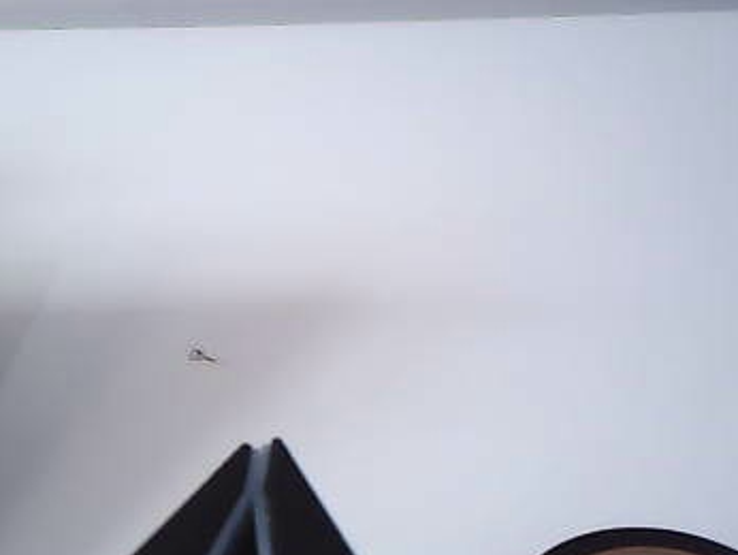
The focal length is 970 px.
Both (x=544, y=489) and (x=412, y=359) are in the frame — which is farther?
(x=412, y=359)

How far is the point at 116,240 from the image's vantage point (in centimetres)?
35.1

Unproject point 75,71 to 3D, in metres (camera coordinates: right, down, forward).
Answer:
(-0.148, -0.104, 0.485)

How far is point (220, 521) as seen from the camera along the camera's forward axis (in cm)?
9.2

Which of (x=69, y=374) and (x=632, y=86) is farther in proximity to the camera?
(x=632, y=86)

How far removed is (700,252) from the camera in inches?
13.55

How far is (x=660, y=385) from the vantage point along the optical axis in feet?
0.936

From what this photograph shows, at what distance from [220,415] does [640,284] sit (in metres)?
0.148

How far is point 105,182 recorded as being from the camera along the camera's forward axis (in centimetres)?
38.7

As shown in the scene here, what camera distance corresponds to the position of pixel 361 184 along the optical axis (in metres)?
0.385

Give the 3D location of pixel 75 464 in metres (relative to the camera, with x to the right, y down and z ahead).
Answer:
(-0.078, 0.050, 0.255)

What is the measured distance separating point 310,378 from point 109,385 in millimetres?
59

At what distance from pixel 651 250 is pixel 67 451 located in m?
0.208

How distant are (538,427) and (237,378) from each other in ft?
0.287

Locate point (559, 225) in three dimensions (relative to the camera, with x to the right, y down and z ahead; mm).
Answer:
(70, -19, 360)

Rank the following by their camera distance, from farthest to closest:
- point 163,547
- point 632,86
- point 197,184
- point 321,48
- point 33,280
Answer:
point 321,48
point 632,86
point 197,184
point 33,280
point 163,547

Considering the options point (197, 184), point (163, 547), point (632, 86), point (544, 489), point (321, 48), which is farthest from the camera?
point (321, 48)

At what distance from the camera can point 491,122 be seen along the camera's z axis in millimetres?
431

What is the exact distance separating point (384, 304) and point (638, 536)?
5.07 inches

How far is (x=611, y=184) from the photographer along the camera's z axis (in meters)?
0.385

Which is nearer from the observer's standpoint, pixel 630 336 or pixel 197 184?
pixel 630 336

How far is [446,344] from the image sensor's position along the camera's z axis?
300 mm

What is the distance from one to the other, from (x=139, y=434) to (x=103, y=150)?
0.602 ft
